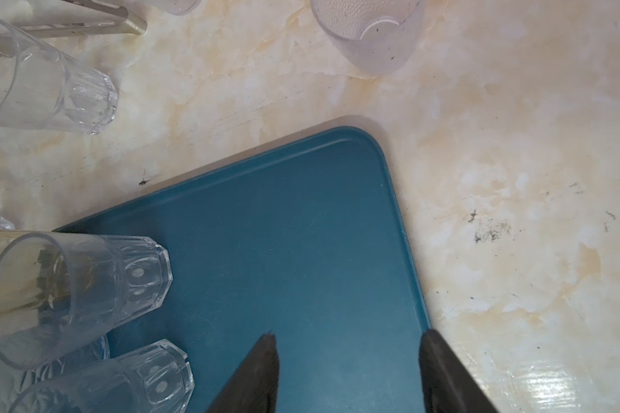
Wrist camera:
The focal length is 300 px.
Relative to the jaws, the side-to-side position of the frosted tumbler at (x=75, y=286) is 189 millimetres left.
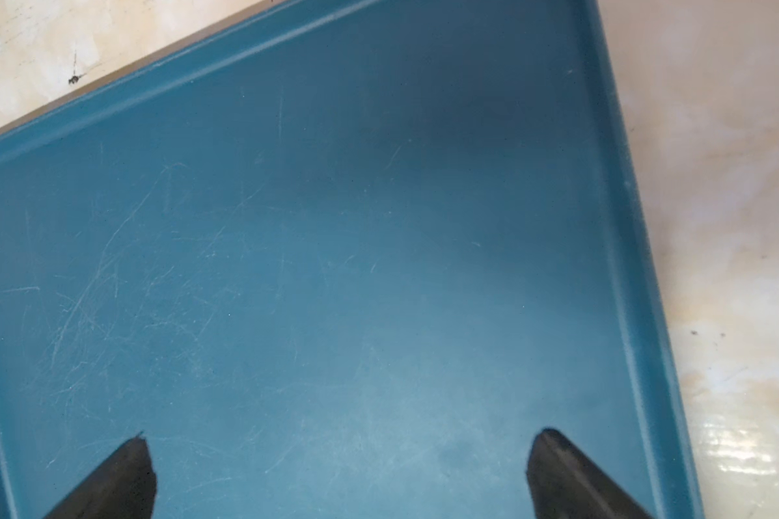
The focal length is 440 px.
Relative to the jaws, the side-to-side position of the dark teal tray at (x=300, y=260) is 20 millimetres left.
